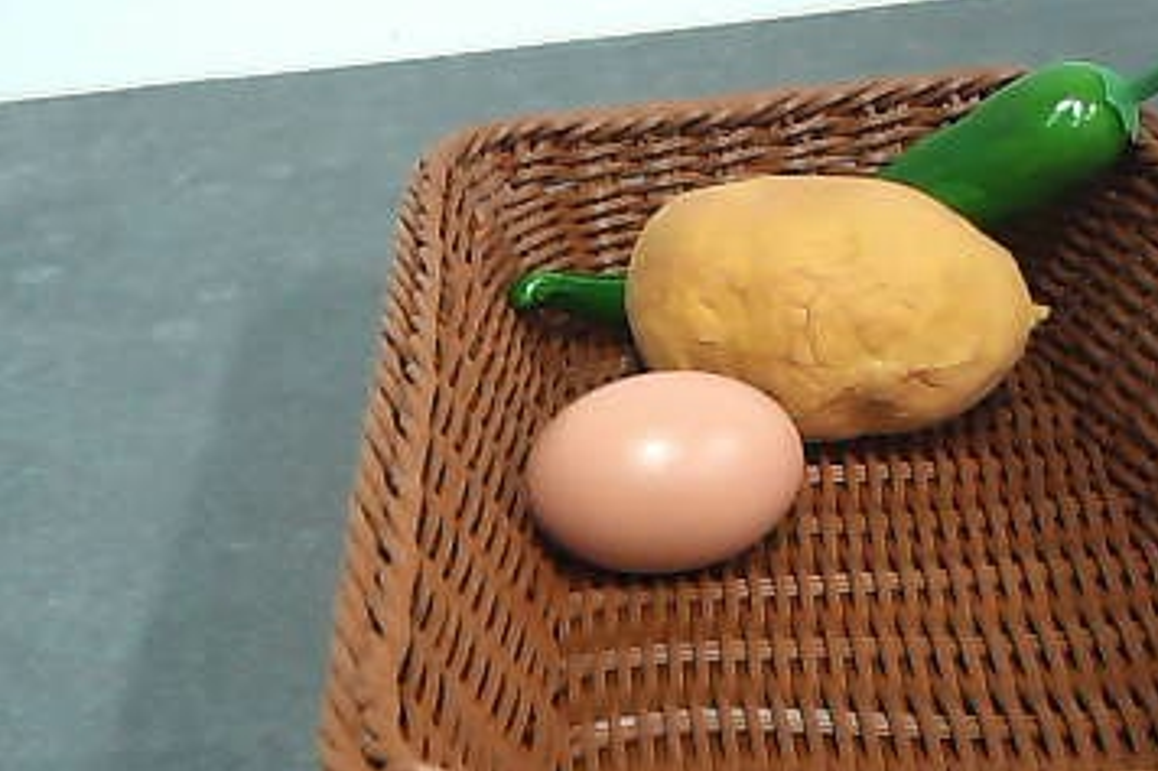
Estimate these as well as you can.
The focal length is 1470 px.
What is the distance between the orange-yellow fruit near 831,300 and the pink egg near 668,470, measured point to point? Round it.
6 cm
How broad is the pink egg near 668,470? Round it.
6 cm
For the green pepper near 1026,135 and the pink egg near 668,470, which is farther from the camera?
the green pepper
